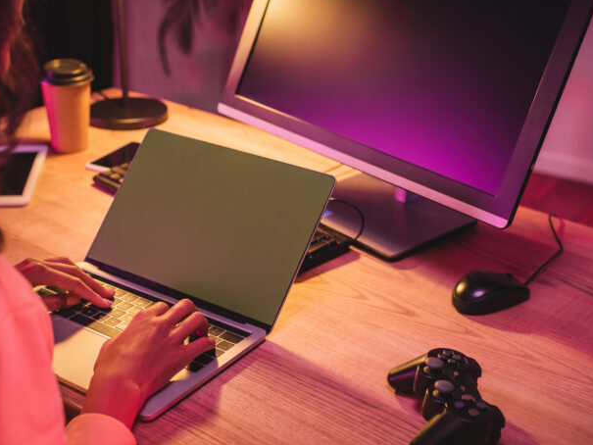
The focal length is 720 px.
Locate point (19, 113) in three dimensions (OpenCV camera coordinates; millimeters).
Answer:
(-245, -97, 629)

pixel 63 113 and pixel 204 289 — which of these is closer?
pixel 204 289

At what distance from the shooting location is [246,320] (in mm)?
899

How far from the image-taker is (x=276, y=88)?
122 centimetres

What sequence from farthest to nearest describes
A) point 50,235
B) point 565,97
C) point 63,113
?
point 565,97 > point 63,113 > point 50,235

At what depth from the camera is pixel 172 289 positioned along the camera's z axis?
93cm

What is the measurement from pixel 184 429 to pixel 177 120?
94 cm

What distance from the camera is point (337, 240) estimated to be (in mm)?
1079

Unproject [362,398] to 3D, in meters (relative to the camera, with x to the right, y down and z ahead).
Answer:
(0.07, 0.19, 0.79)

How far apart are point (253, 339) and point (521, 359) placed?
0.32 metres

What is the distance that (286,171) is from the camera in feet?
3.02

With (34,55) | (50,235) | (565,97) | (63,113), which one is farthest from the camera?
(565,97)

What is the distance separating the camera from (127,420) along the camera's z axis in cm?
73

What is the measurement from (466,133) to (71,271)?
1.84 feet

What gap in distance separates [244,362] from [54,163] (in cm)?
68

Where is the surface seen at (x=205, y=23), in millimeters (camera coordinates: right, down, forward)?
(-437, -955, 3422)

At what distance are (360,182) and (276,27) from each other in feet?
0.99

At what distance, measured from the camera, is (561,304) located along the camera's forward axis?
3.24ft

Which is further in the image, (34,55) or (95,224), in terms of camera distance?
(95,224)

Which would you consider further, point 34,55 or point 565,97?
point 565,97

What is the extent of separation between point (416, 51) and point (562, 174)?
8.63 feet

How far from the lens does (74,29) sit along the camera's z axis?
2997 mm

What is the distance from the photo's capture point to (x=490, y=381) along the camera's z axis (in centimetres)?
83
